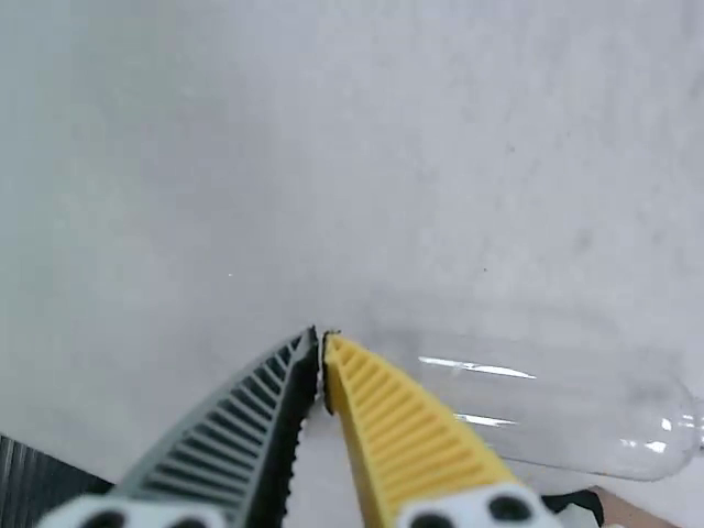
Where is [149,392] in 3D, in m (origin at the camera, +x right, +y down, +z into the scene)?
(-0.095, 0.059, 0.232)

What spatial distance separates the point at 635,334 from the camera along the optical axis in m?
0.184

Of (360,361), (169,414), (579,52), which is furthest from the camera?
(169,414)

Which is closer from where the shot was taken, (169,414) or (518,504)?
(518,504)

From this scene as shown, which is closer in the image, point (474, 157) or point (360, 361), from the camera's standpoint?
point (360, 361)

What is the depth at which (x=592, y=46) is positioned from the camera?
171 mm

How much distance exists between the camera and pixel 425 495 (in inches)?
3.27

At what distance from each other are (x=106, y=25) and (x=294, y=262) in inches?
4.98

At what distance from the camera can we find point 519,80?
6.99 inches

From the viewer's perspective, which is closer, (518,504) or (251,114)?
(518,504)

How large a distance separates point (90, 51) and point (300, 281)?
133mm

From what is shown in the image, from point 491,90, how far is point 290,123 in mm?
77

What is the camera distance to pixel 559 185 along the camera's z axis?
18.0cm

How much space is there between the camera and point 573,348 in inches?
7.44

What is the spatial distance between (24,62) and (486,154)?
0.204 m

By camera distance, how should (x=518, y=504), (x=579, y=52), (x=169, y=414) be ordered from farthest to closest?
1. (x=169, y=414)
2. (x=579, y=52)
3. (x=518, y=504)

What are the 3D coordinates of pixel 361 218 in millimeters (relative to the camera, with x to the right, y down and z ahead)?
(3, -19, 197)

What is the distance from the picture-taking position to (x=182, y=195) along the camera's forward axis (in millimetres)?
213

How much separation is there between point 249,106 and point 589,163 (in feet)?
0.429

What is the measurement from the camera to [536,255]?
18.6 cm

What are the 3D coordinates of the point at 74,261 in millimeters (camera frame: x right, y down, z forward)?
(-129, -2, 230)

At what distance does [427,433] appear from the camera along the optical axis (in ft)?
0.316

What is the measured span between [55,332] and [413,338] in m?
0.171
